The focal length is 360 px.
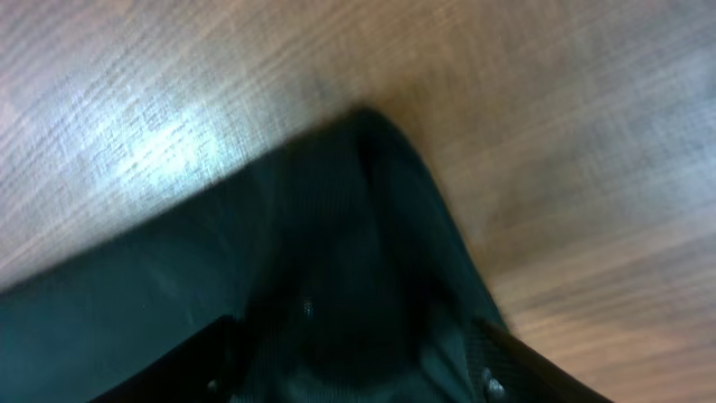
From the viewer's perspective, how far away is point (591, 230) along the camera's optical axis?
0.092 meters

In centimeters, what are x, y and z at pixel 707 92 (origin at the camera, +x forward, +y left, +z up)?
(7.5, -7.3, 2.2)

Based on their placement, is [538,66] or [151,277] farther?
[151,277]

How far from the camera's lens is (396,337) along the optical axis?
4.50 inches

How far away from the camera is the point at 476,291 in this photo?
10.6cm

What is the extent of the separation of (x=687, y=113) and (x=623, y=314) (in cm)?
5.6

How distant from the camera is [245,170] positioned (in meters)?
0.104

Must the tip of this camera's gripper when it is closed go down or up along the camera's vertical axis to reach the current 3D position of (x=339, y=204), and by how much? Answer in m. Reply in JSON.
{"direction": "up", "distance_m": 0.034}

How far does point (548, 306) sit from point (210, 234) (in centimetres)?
10.5

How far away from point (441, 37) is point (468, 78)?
0.036 feet

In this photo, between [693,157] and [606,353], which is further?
[606,353]

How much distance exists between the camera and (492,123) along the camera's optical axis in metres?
0.086

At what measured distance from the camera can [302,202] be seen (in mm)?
103

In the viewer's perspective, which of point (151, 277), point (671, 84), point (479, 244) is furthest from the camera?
point (151, 277)

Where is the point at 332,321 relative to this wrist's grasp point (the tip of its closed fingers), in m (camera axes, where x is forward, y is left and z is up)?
(0.021, 0.007, -0.004)

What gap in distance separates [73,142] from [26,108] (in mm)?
16

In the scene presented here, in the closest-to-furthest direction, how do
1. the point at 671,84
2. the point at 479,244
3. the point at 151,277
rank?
1. the point at 671,84
2. the point at 479,244
3. the point at 151,277

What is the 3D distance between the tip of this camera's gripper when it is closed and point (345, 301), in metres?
0.018

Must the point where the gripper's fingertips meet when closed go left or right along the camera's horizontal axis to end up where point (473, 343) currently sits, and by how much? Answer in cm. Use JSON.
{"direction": "right", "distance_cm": 3.0}

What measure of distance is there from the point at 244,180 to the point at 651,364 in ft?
0.430

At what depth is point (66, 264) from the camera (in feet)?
0.448

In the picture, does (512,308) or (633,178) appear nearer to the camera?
(633,178)

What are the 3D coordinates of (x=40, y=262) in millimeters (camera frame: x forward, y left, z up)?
(139, 121, -24)

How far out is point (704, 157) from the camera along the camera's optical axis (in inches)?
3.16

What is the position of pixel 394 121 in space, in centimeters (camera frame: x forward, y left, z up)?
(9.0, -1.0, 2.0)

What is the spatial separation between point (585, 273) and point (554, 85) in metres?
0.052

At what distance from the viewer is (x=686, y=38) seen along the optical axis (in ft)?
0.236
